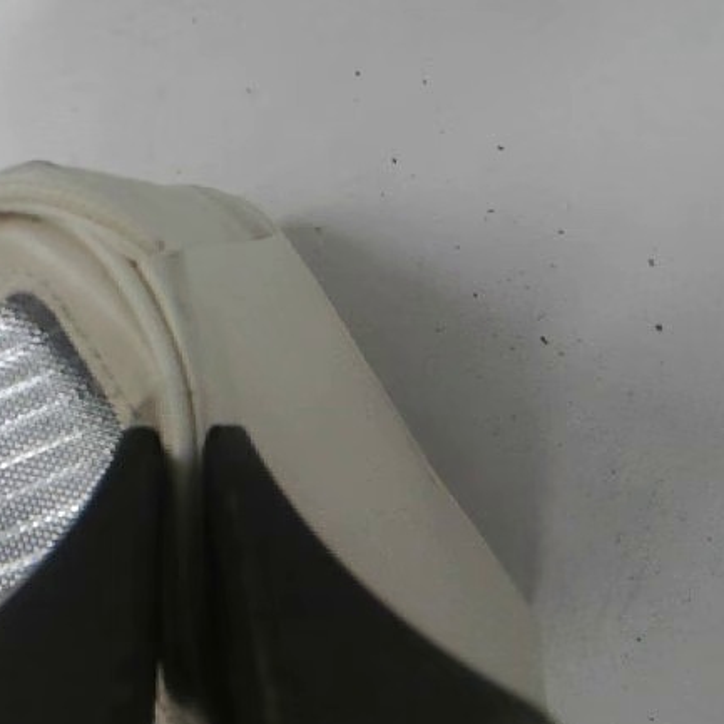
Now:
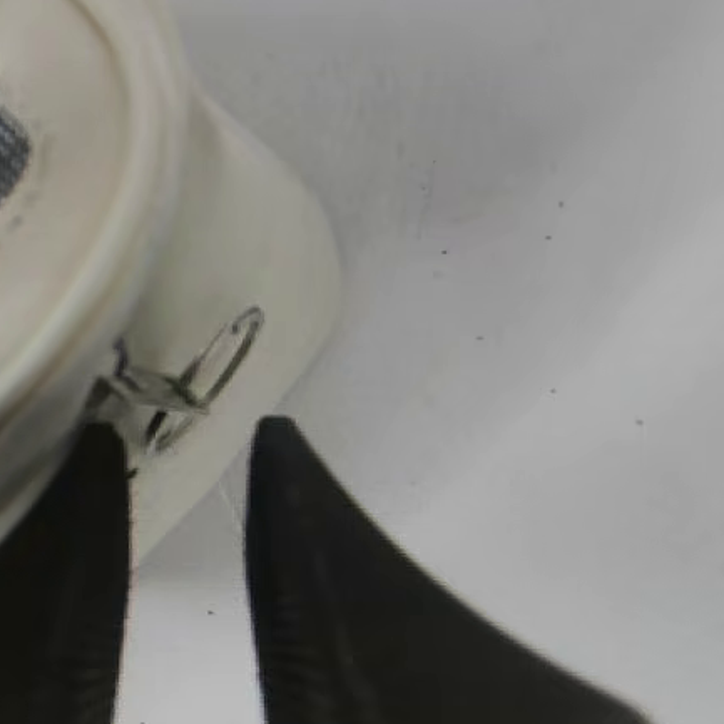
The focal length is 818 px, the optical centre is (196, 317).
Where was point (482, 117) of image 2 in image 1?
[704, 574]
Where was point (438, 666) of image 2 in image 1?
on the gripper
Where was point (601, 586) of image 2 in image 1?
out of view
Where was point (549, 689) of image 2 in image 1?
on the gripper
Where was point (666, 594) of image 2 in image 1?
out of view
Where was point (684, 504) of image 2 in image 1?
out of view
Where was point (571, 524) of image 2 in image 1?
out of view
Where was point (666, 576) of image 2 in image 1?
out of view
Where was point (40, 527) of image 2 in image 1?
on the gripper
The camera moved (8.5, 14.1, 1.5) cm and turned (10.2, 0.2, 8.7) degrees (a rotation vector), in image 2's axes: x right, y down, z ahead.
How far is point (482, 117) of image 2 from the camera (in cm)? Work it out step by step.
Same point in image 1: (704, 574)
Lens distortion: small
Without the rotation = (704, 574) rotated by (-10.2, -0.2, -8.7) degrees = (781, 656)
Shift in y = 656 − 117 = 539 px
Pixels from centre = 656 − 317 = 339 px
Depth = (focal length × move down − pixels from centre × move ahead) ÷ shift = (818 × 14.1 − 339 × 1.5) ÷ 539 = (11533.8 − 508.5) ÷ 539 = 11025.3 ÷ 539 = 20.5 cm
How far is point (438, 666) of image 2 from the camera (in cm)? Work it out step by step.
Same point in image 1: it moves with the camera, so can't triangulate
Estimated depth ≈ 6.4 cm
